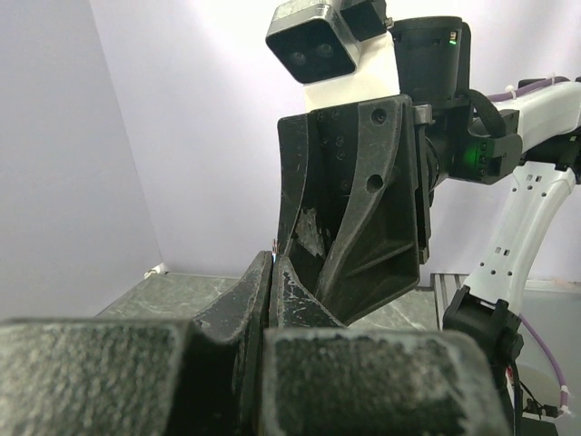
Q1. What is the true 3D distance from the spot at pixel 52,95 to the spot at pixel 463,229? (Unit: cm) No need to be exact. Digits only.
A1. 86

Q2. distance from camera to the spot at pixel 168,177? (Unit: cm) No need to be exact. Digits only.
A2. 88

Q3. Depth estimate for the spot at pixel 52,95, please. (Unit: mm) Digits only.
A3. 685

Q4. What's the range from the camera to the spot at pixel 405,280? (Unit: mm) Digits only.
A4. 191

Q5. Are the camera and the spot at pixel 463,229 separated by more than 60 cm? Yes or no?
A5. Yes.

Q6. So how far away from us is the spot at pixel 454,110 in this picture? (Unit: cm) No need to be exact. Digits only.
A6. 26

